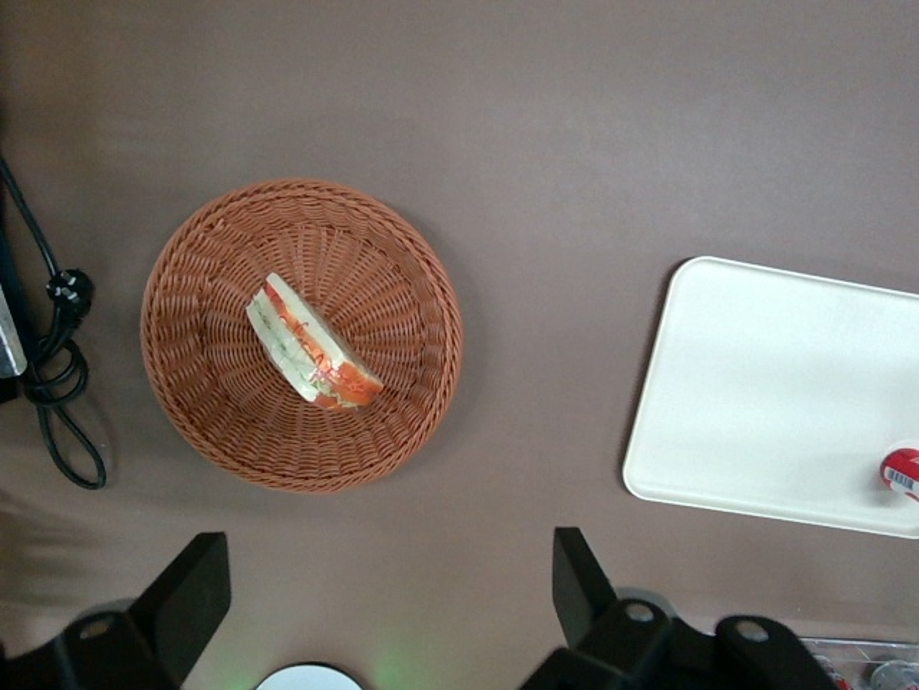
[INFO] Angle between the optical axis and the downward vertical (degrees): 13
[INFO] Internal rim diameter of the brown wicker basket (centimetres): 27
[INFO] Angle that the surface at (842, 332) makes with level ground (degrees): 0
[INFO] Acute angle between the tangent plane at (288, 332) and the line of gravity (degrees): 44
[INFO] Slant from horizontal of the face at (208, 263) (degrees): 57
